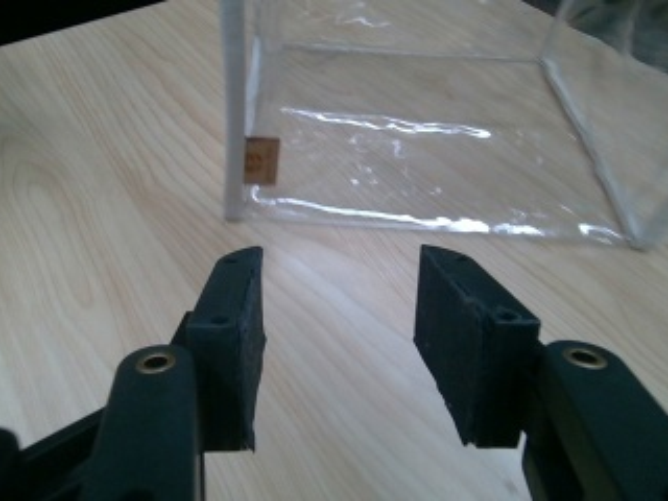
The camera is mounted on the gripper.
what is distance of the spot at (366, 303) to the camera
Close to 23.7 centimeters.
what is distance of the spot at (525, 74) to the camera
Close to 38.1 centimeters.
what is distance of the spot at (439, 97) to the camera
Close to 35.3 centimeters.
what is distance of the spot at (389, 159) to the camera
Close to 30.5 centimeters.
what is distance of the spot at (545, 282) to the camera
Close to 25.7 centimeters.
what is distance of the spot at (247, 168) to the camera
Close to 28.3 centimeters.
